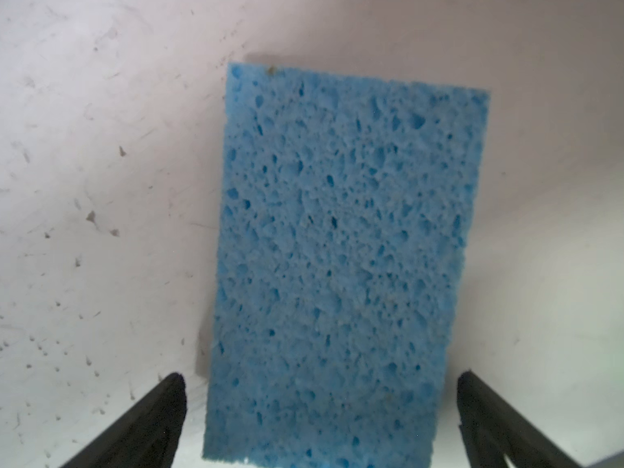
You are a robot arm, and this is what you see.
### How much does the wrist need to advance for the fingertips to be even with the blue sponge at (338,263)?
7 mm

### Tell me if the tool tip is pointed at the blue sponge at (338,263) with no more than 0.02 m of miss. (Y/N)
N

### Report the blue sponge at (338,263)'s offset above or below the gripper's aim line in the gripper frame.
up 43 mm

